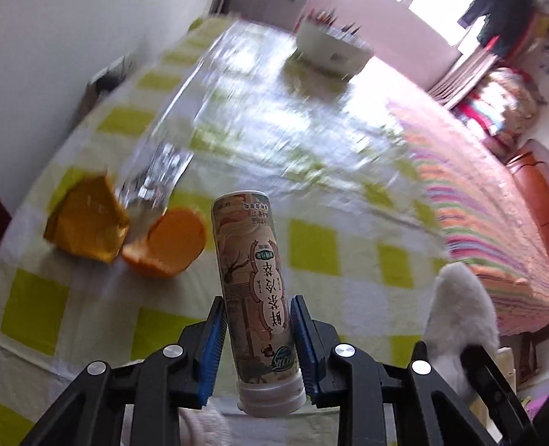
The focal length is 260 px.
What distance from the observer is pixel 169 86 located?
30.7cm

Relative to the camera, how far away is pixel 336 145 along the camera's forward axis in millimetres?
367

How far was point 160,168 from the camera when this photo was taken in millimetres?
223

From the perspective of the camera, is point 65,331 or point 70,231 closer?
point 65,331

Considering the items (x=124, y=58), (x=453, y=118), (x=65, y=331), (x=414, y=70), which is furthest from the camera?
(x=414, y=70)

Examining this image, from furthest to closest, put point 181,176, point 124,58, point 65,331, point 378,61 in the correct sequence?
point 378,61, point 124,58, point 181,176, point 65,331

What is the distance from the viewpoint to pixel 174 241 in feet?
0.543

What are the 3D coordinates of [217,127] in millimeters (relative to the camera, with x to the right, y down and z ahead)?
(-67, -115, 288)

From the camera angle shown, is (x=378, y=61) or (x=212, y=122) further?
(x=378, y=61)

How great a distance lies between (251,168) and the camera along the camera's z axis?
0.880ft

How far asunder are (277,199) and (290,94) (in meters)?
0.258

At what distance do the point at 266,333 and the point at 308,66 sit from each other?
648 mm

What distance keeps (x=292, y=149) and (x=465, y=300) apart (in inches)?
10.14

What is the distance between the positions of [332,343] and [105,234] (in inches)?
6.34

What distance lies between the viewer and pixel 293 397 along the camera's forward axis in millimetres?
88

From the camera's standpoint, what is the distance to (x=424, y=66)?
6.749ft

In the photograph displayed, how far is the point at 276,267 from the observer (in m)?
0.103

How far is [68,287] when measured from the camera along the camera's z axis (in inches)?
5.32

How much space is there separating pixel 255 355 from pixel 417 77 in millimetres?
3122

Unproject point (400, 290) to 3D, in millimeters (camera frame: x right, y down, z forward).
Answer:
(141, 73, 256)

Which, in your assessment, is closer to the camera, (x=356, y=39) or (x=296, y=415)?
(x=296, y=415)

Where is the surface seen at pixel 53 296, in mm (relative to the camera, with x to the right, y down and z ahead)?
(-155, 50, 126)

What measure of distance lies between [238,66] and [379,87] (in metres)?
0.583
